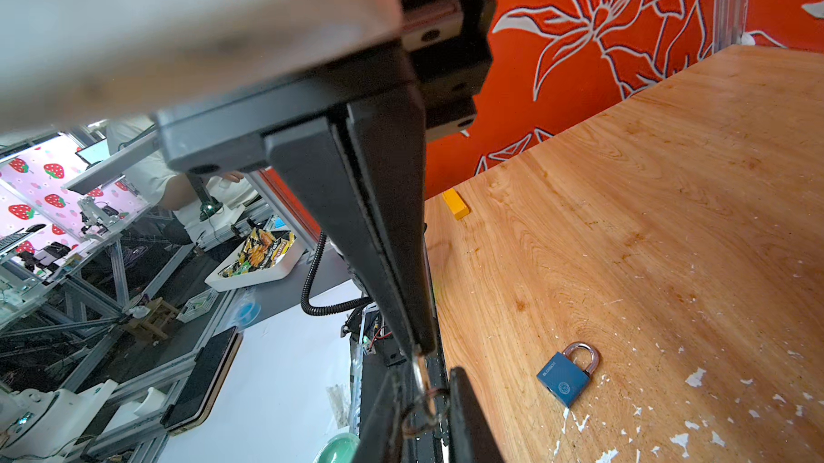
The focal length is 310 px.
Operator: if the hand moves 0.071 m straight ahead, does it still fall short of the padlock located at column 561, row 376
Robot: yes
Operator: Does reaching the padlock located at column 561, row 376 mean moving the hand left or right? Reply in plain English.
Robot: Easy: right.
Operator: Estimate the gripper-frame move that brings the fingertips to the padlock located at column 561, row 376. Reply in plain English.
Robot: You'd move 0.140 m to the right, 0.192 m down and 0.141 m forward.
